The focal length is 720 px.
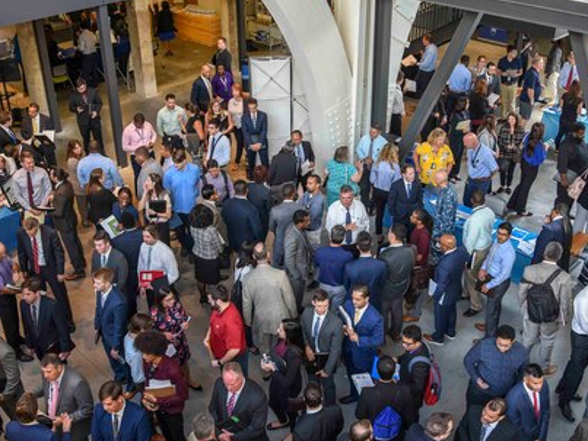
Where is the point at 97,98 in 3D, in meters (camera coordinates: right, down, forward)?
(-3.26, -2.01, 11.97)

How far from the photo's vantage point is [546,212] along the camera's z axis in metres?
10.7

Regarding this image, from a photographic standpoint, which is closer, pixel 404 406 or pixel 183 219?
pixel 404 406

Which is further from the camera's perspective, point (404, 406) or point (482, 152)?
point (482, 152)

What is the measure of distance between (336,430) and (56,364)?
7.29ft

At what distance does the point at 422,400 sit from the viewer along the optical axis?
19.8 ft

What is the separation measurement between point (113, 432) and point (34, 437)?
0.56 m

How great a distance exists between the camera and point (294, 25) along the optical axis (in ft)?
31.0

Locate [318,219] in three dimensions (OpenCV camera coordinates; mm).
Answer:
(282, -7, 8282)

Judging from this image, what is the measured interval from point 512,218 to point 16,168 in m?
7.02

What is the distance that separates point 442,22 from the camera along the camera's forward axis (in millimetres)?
18874

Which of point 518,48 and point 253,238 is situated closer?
point 253,238

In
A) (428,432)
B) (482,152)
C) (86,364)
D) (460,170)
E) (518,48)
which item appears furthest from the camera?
(518,48)

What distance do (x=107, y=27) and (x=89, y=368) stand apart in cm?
576

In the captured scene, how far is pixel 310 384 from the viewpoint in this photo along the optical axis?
5272 mm

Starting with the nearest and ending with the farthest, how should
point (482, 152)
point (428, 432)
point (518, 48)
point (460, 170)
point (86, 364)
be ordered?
point (428, 432) → point (86, 364) → point (482, 152) → point (460, 170) → point (518, 48)

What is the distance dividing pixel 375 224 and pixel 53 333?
469 cm

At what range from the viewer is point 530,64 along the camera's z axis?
43.8ft

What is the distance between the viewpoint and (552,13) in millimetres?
7890

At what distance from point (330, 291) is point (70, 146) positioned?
14.5ft

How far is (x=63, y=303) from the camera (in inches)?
316

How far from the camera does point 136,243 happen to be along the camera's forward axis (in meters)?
7.51

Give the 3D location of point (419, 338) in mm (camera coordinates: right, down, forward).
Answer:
(1000, 938, 5774)
